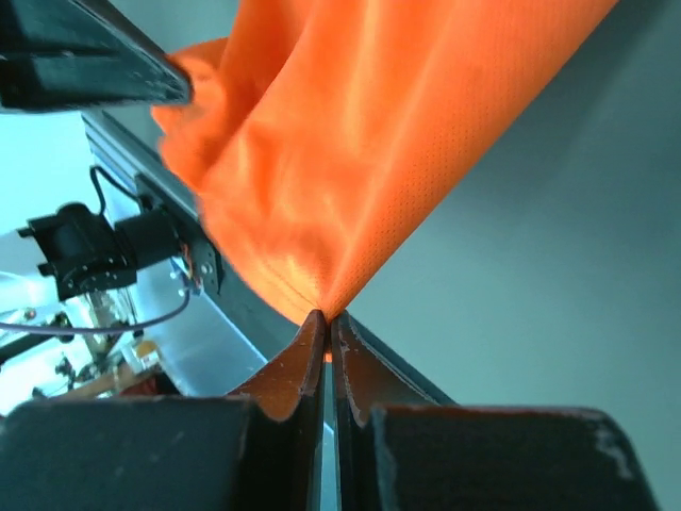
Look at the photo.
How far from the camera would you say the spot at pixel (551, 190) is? 17.3 centimeters
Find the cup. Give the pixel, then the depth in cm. Not in this picture
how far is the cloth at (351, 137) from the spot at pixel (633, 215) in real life 11.8 centimeters
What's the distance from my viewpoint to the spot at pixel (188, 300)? 56.6 centimeters
